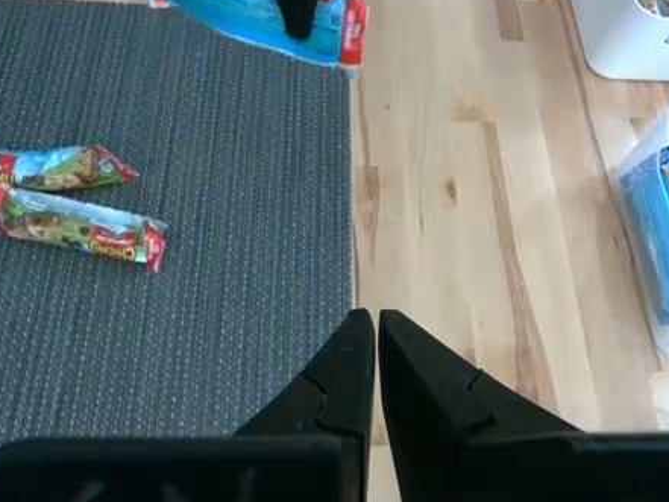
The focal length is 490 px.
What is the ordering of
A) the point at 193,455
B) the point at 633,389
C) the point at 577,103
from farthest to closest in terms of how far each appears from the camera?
the point at 577,103 > the point at 633,389 > the point at 193,455

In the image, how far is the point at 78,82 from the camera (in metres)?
0.42

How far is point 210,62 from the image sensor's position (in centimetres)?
44.0

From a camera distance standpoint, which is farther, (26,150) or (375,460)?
(26,150)

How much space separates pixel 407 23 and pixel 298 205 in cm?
22.3

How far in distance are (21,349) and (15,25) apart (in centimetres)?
29.5

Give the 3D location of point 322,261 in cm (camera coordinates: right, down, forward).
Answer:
(-0.9, 0.8, 38.1)

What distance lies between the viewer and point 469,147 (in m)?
0.43

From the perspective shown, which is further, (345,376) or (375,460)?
(375,460)

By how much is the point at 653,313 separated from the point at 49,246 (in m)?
0.47

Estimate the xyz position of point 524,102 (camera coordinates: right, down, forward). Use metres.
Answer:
(0.175, -0.137, 0.452)

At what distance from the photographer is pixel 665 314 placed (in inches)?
14.67

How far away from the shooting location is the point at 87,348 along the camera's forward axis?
34.5 cm

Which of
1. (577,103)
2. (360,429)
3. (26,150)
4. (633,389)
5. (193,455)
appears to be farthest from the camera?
(577,103)

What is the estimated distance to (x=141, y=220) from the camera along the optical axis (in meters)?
0.37

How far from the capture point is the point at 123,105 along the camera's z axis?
1.370 feet

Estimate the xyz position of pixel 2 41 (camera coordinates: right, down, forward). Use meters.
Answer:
(-0.292, -0.184, 0.431)

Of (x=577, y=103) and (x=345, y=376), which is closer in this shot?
(x=345, y=376)

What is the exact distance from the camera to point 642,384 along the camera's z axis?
14.43 inches

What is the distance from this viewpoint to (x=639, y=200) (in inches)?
15.73

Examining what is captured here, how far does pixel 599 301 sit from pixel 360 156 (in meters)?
0.23

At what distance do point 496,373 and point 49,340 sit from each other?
12.61 inches
